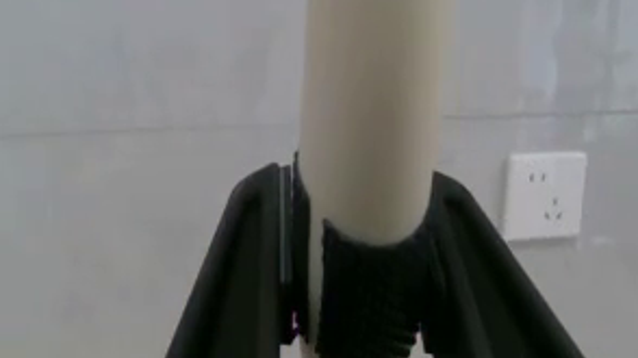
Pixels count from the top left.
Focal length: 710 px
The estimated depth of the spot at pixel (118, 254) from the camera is 60.3 centimeters.
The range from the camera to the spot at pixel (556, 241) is 73.0 centimeters.
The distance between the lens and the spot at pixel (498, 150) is 69.4 centimeters.
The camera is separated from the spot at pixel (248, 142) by 62.2 centimeters.
